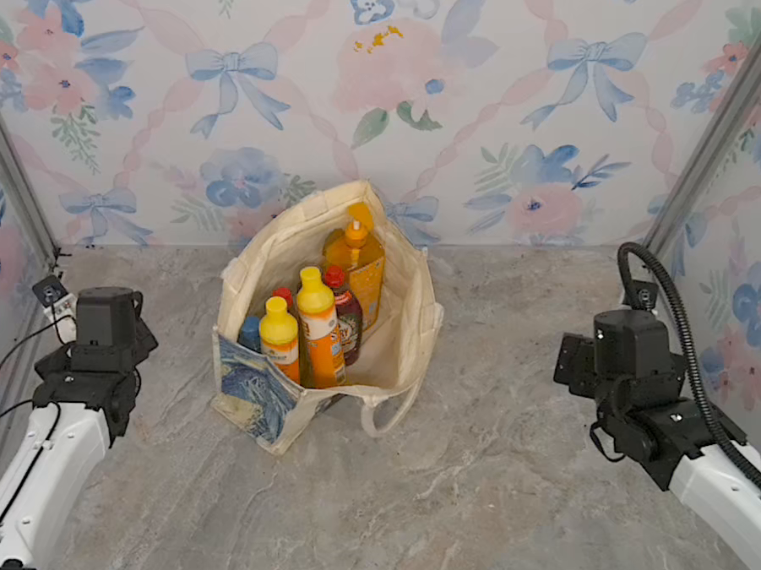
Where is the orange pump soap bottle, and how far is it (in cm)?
(360, 256), 100.0 cm
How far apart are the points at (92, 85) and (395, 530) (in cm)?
82.6
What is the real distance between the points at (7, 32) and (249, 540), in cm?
82.4
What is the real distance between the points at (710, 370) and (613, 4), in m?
0.633
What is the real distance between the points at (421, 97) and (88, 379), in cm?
70.7
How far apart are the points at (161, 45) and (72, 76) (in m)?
0.157
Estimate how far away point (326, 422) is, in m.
0.996
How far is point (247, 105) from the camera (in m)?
1.042
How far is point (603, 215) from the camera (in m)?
1.212
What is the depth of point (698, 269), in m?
1.140
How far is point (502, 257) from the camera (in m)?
1.235
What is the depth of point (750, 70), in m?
0.957
